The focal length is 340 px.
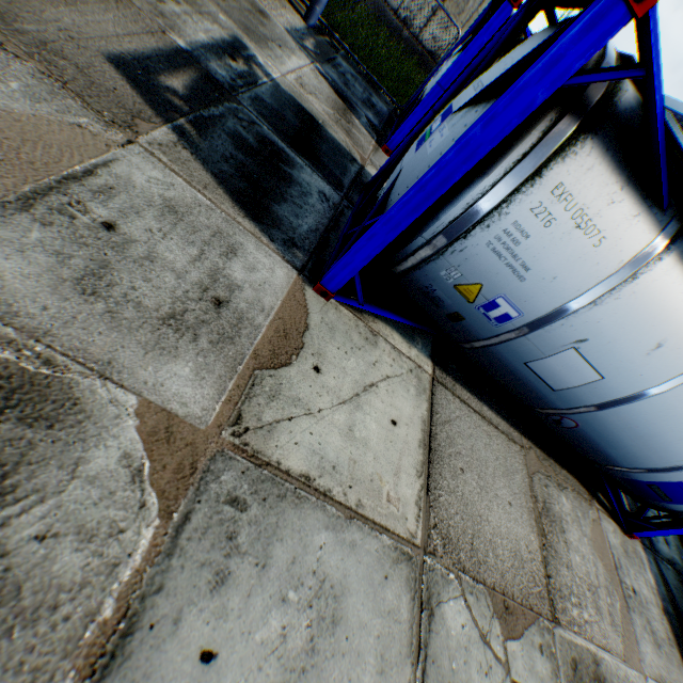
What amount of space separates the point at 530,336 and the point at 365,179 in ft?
13.2

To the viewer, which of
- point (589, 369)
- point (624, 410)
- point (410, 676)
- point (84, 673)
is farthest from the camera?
point (624, 410)

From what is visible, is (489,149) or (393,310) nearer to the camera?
(489,149)

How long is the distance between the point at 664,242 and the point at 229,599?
163 inches

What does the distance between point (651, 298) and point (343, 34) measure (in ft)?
34.3

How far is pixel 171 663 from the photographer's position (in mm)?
1676

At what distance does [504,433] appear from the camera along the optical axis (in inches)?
190

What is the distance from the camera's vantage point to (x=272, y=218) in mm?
3824

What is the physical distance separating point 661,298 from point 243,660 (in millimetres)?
4179

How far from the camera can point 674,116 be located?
2607 millimetres

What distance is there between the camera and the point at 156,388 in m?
2.22

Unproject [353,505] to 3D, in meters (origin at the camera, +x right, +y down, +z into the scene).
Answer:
(0.10, 1.31, 2.74)

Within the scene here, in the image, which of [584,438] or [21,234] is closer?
[21,234]

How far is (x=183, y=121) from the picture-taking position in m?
3.64

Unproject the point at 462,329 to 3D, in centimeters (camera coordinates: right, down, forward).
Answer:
(135, -14, 381)

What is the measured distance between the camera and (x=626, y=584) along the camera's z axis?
5.00 metres

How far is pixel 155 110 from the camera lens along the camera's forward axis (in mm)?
3451

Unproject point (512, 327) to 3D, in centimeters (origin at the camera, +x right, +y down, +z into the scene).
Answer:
(175, -15, 348)

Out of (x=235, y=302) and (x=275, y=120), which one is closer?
(x=235, y=302)

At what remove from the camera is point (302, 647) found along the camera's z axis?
2.05 metres

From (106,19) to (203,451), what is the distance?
4663 mm

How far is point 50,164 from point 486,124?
312 cm

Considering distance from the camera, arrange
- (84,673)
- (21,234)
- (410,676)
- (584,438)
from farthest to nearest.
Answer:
(584,438) > (410,676) > (21,234) > (84,673)
